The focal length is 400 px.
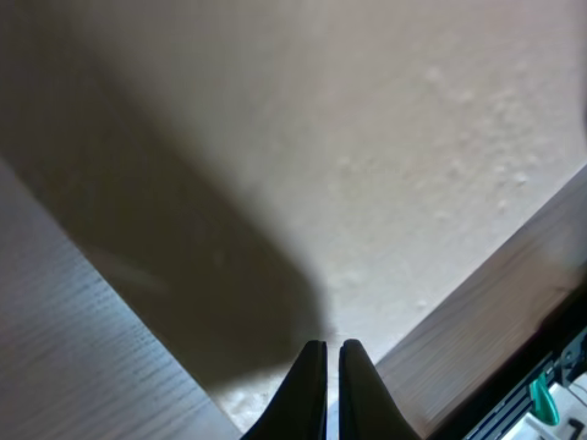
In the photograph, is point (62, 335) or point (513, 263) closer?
point (62, 335)

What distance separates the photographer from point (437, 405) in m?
0.346

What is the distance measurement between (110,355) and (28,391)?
0.117ft

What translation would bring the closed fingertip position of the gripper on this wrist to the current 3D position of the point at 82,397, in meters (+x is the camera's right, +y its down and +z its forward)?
(-0.112, 0.054, 0.110)

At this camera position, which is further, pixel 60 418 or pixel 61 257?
pixel 60 418

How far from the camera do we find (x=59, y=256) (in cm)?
18.1

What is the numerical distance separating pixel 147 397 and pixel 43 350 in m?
0.059

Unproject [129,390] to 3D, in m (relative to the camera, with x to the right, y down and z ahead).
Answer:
(-0.085, 0.089, 0.214)

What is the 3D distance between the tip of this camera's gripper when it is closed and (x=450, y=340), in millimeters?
271

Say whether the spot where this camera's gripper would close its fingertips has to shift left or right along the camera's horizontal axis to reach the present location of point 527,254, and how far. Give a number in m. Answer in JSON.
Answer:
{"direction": "right", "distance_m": 0.203}

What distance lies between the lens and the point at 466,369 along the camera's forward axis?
13.79 inches

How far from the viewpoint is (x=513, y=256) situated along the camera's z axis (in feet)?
1.081

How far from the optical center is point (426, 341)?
31.1cm

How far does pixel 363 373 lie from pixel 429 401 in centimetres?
31.5

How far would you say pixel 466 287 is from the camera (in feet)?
1.026

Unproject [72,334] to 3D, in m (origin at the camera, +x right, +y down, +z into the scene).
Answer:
(-0.102, 0.053, 0.194)

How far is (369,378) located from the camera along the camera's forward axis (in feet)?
0.235

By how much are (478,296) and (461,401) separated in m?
0.115

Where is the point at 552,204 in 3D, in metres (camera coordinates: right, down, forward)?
(0.230, -0.014, 0.332)

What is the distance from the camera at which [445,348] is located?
12.83 inches

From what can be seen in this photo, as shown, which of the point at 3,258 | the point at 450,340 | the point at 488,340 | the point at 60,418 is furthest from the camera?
the point at 488,340

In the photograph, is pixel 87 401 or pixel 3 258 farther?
pixel 87 401

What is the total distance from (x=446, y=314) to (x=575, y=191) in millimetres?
174

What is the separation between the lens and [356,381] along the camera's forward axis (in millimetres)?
70

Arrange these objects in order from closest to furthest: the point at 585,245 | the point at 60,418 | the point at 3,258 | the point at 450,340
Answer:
the point at 3,258
the point at 60,418
the point at 450,340
the point at 585,245

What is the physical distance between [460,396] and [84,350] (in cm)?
32.0
